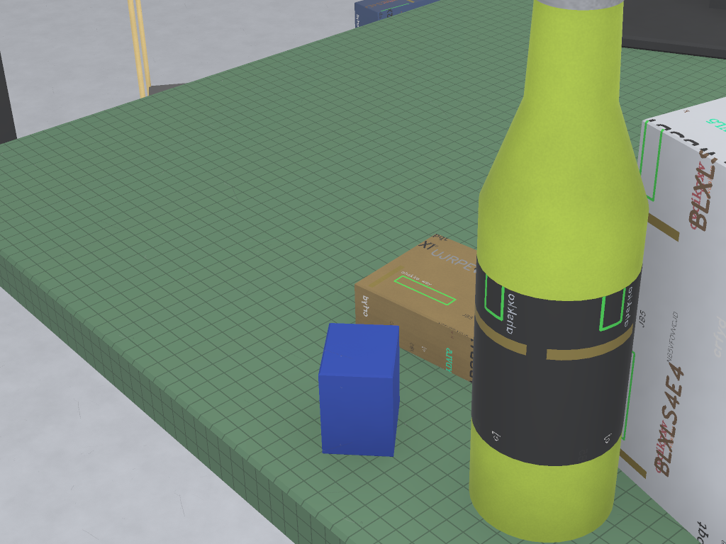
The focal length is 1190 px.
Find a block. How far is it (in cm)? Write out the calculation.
Position in the image: (359, 389)
Opposite edges: (356, 454), (361, 324)
Apparent span = sqrt((361 - 356)**2 + (454 - 324)**2) = 130 px
True span ~ 5.7 cm
Distance from the camera = focal length * true span / apparent span = 1190 * 5.7 / 130 = 52.2 cm
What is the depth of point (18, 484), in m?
1.656
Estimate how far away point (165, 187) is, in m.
0.736
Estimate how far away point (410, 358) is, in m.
0.579
